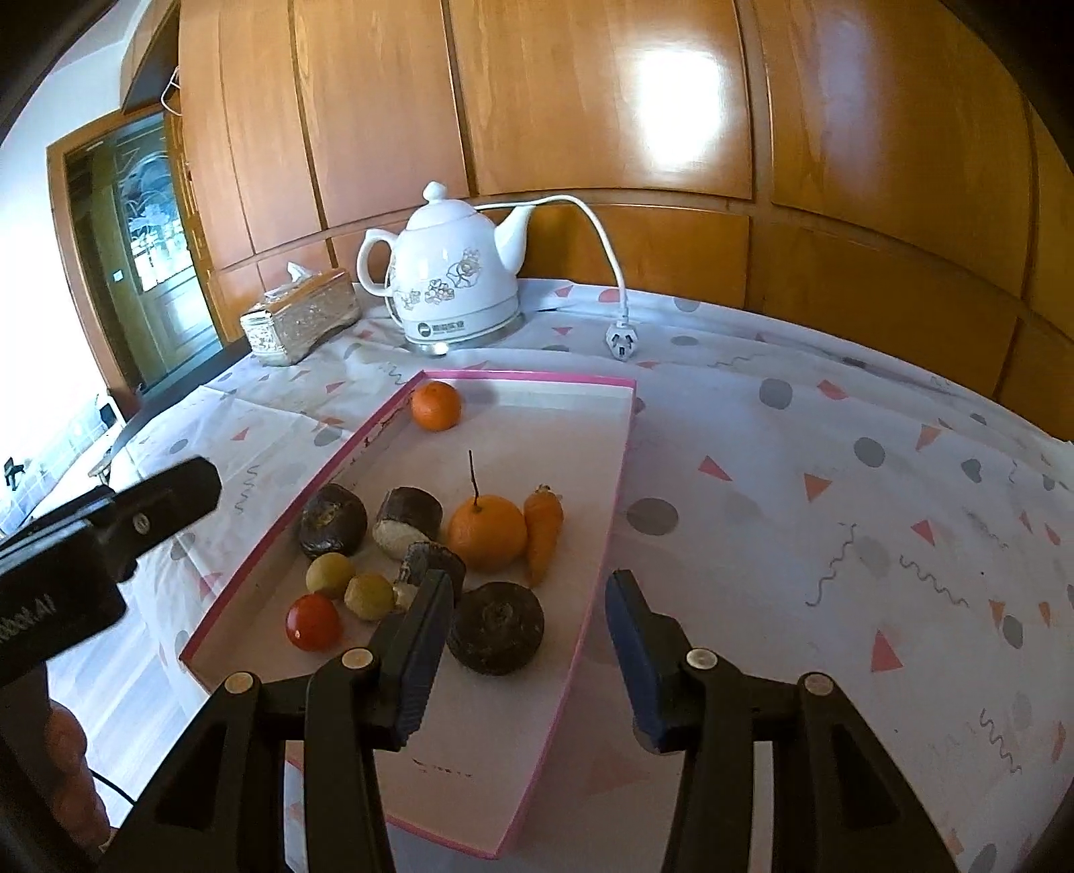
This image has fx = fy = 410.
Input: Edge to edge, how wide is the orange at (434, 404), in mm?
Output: 39 mm
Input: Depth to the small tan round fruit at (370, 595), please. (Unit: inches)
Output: 7.1 in
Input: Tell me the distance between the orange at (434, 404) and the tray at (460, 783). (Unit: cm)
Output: 25.0 cm
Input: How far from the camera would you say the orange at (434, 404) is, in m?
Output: 0.303 m
